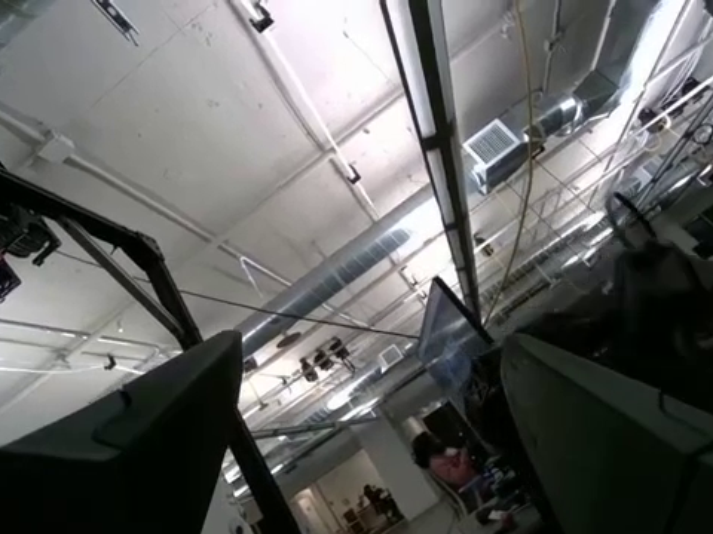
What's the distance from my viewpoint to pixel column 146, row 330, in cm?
Around 363.5 cm.
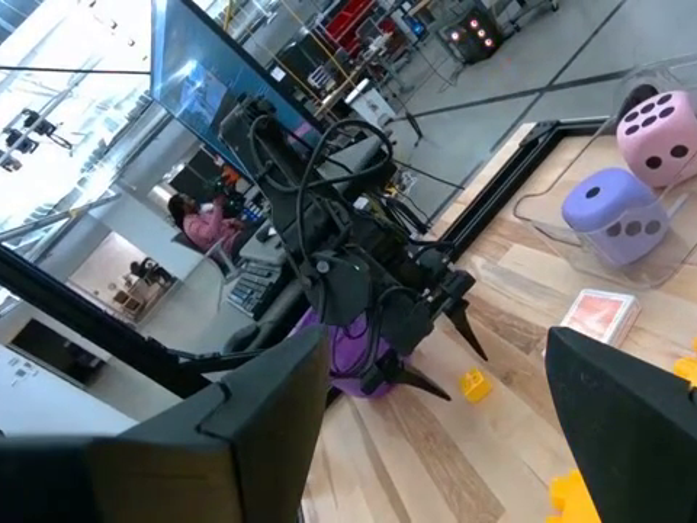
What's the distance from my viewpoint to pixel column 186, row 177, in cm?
Around 529.6 cm.
